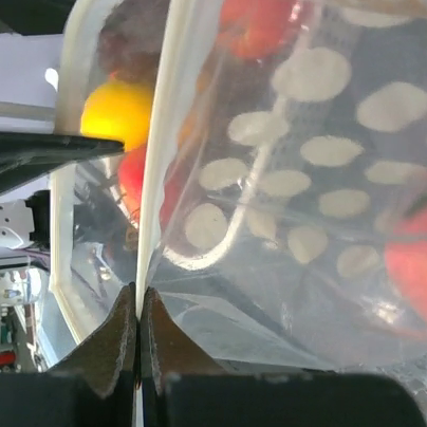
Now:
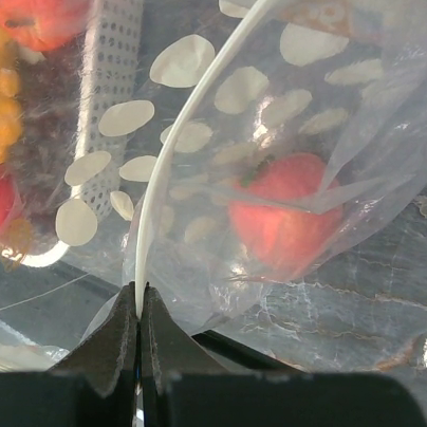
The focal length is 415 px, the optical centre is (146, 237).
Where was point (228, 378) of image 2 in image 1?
on the gripper
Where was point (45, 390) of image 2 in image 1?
on the gripper
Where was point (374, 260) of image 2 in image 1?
out of view
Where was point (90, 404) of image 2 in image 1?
on the gripper
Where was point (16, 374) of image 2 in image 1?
on the gripper
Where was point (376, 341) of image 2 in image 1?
out of view
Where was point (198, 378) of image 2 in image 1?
on the gripper
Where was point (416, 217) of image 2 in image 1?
out of view
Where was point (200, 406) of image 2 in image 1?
on the gripper
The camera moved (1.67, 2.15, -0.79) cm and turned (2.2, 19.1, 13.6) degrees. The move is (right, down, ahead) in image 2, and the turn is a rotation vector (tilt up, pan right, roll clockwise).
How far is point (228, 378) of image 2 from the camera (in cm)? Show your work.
In image 1: it moves with the camera, so can't triangulate
Depth ≈ 3.3 cm
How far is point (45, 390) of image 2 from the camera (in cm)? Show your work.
In image 1: it moves with the camera, so can't triangulate
Depth ≈ 3.2 cm
